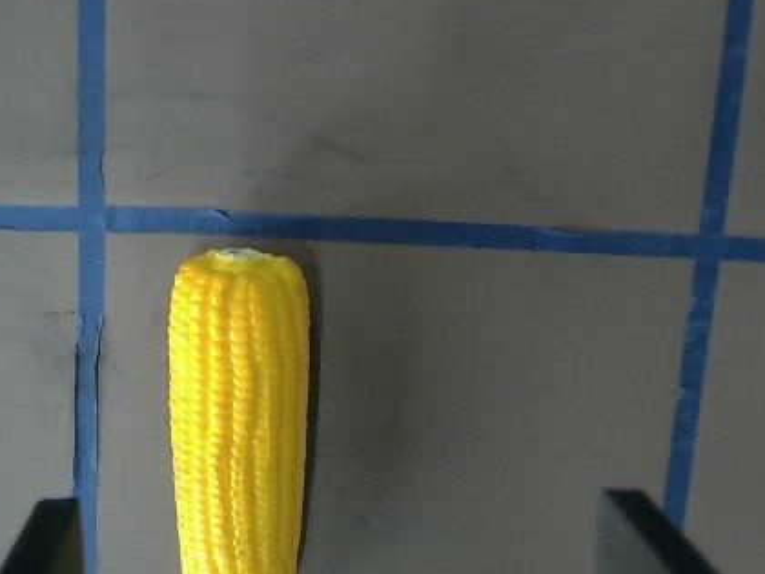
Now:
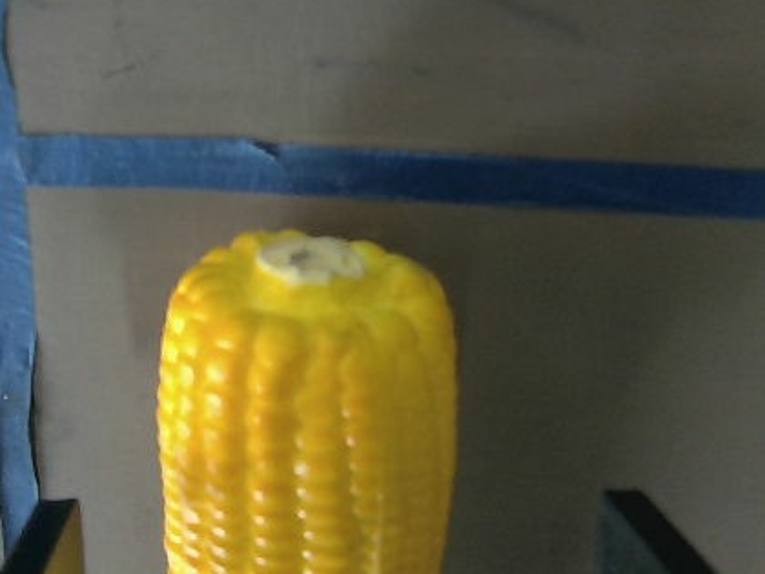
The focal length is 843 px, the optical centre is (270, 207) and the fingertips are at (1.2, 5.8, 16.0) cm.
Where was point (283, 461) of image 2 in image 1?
[224, 331]
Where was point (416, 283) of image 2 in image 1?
[287, 264]
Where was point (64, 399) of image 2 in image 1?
[116, 351]
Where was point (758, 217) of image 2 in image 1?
[458, 245]
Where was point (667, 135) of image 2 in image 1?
[409, 206]
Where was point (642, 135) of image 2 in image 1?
[397, 206]
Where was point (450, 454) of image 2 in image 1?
[305, 347]
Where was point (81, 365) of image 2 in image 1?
[125, 330]
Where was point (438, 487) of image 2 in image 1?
[298, 360]
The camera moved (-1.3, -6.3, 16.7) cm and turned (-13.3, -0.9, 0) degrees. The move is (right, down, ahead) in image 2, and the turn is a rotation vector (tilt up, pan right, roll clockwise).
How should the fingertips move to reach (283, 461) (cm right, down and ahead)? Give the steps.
Match in image 1: (224, 331)
Lens distortion: small
Corrected for the turn = (224, 331) rotated by (13.3, 0.9, 0) degrees = (238, 134)
Parallax in y = 134 − 461 = -327 px
Pixels from centre = 134 − 207 = -73 px
Depth = (focal length × move down − pixels from centre × move ahead) ÷ parallax = (843 × (-6.3) − (-73) × 16.7) ÷ (-327) = (-5310.9 − (-1219.1)) ÷ (-327) = -4091.8 ÷ (-327) = 12.5 cm
Right of the camera = (x − centre x) × depth ÷ focal length = (283 − 270) × 12.5 ÷ 843 = 0.2 cm
Down from the camera = (y − centre y) × depth ÷ focal length = (461 − 207) × 12.5 ÷ 843 = 3.8 cm
Offset = (right, down, depth) − fingertips = (0.2, 3.8, 12.5) − (1.2, 5.8, 16.0) = (-1.0, -2.0, -3.5) cm
Would the fingertips close on that exact spot? no
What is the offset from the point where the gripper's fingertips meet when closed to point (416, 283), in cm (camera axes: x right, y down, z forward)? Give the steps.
Match in image 1: (287, 264)
Lens distortion: small
Corrected for the turn = (287, 264) rotated by (13.3, 0.9, 0) degrees = (301, 67)
Parallax in y = 67 − 283 = -216 px
Pixels from centre = 67 − 207 = -140 px
Depth = (focal length × move down − pixels from centre × move ahead) ÷ parallax = (843 × (-6.3) − (-140) × 16.7) ÷ (-216) = (-5310.9 − (-2338)) ÷ (-216) = -2972.9 ÷ (-216) = 13.8 cm
Right of the camera = (x − centre x) × depth ÷ focal length = (416 − 270) × 13.8 ÷ 843 = 2.4 cm
Down from the camera = (y − centre y) × depth ÷ focal length = (283 − 207) × 13.8 ÷ 843 = 1.2 cm
Offset = (right, down, depth) − fingertips = (2.4, 1.2, 13.8) − (1.2, 5.8, 16.0) = (1.2, -4.6, -2.2) cm
Would the fingertips close on that exact spot? no
